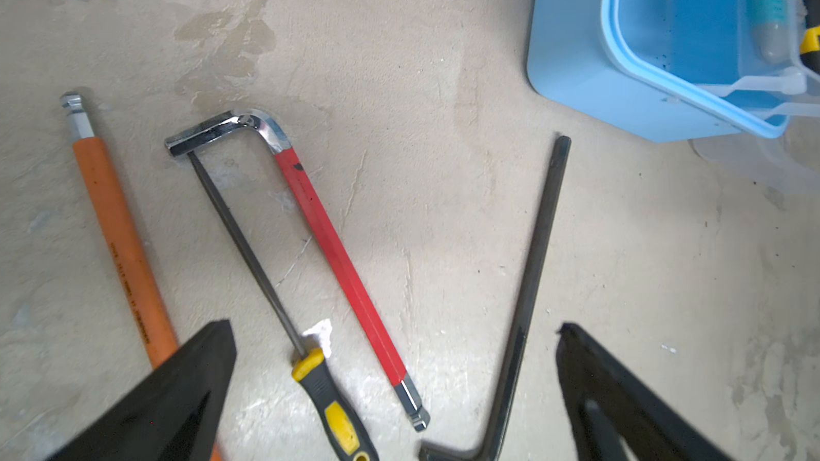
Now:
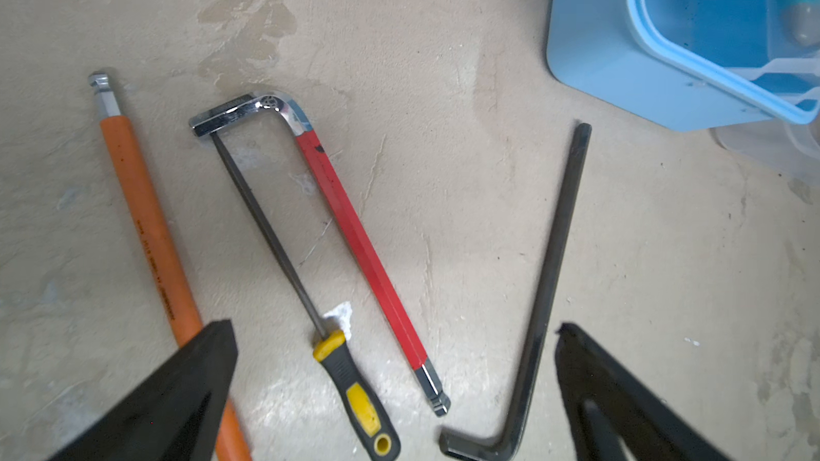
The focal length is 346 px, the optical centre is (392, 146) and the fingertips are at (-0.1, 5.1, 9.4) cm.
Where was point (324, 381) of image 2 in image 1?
[303, 400]
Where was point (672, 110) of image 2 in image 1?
[649, 123]
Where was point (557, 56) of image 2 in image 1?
[537, 69]
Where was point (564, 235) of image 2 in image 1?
[544, 247]
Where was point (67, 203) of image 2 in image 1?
[39, 226]
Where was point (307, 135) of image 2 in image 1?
[286, 153]
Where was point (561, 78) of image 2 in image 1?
[542, 91]
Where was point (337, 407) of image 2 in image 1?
[316, 426]
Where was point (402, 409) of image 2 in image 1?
[382, 425]
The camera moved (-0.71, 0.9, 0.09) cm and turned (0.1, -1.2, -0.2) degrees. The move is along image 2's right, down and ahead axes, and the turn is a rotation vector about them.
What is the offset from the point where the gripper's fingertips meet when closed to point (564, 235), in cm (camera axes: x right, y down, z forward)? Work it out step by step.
In image 1: (544, 247)
Lens distortion: small
With the camera's turn undone = (544, 247) rotated by (-0.1, 1.2, 0.2) degrees = (552, 249)
Shift in y = 249 - 235 = 14 px
Pixels from centre = 249 - 146 = 103 px
Depth = (focal length * move down - pixels from centre * move ahead) / shift = (346 * 0.9 - 103 * 0.09) / 14 = (311.4 - 9.27) / 14 = 302.13 / 14 = 21.6 cm
Right of the camera: about 10.8 cm
Down from the camera: about 5.2 cm
Offset = (right, down, depth) - fingertips = (10.8, 5.2, 21.6) - (-0.1, 5.1, 9.4) = (10.9, 0.1, 12.2) cm
If I closed now, would that point be between the fingertips? no
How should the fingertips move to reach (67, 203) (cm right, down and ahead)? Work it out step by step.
In image 1: (39, 226)
Lens distortion: small
With the camera's turn undone = (39, 226) rotated by (-0.1, 1.2, 0.2) degrees = (53, 224)
Shift in y = 224 - 203 = 21 px
Pixels from centre = 224 - 146 = 78 px
Depth = (focal length * move down - pixels from centre * move ahead) / shift = (346 * 0.9 - 78 * 0.09) / 21 = (311.4 - 7.02) / 21 = 304.38 / 21 = 14.5 cm
Right of the camera = (x - centre x) * depth / focal length = (67 - 392) * 14.5 / 346 = -13.6 cm
Down from the camera = (y - centre y) * depth / focal length = (203 - 146) * 14.5 / 346 = 2.4 cm
Offset = (right, down, depth) - fingertips = (-13.6, 2.4, 14.5) - (-0.1, 5.1, 9.4) = (-13.5, -2.7, 5.1) cm
If I closed now, would that point be between the fingertips? no
